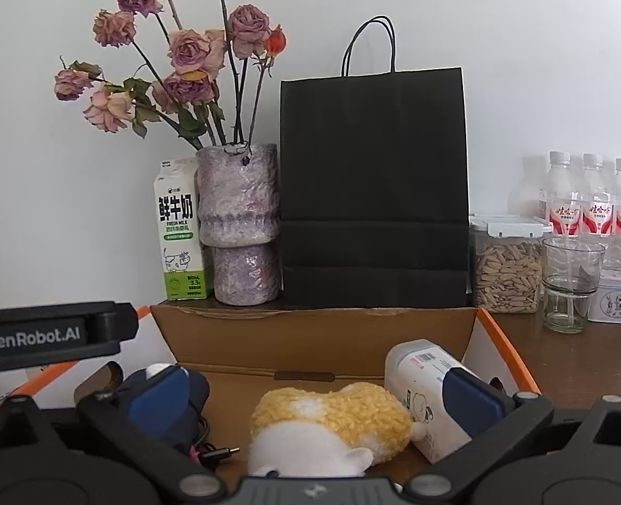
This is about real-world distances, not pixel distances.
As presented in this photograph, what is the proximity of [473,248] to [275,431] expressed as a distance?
39.3 cm

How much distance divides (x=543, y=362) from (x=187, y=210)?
21.43 inches

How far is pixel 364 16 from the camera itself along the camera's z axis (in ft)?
1.82

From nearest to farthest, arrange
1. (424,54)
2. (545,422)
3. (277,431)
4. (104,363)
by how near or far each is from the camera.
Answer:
(545,422), (277,431), (104,363), (424,54)

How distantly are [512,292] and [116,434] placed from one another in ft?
1.71

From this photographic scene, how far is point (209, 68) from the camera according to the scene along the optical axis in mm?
453

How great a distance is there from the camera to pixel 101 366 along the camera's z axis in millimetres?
293

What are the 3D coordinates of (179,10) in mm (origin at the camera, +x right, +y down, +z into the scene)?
(-255, -477, 634)

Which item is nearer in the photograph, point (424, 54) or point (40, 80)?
point (424, 54)

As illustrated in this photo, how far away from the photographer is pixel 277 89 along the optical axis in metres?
0.62

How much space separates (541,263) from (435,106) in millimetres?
247

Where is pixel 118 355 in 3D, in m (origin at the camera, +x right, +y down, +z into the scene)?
(-0.174, 0.091, 0.317)

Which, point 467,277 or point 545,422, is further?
point 467,277

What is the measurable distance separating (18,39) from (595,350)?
56.69 inches

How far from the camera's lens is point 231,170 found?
0.54 m

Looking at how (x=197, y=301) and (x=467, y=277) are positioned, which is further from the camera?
(x=197, y=301)

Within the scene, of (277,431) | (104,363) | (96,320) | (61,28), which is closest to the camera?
(96,320)

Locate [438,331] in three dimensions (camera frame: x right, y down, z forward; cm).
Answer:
(11.6, 7.1, 33.6)

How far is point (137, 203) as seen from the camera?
29.47 inches

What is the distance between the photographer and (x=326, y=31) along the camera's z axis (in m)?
0.58

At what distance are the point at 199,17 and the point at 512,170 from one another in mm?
617

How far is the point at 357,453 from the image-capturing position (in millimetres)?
170

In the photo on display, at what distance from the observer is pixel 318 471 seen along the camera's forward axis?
0.521 ft
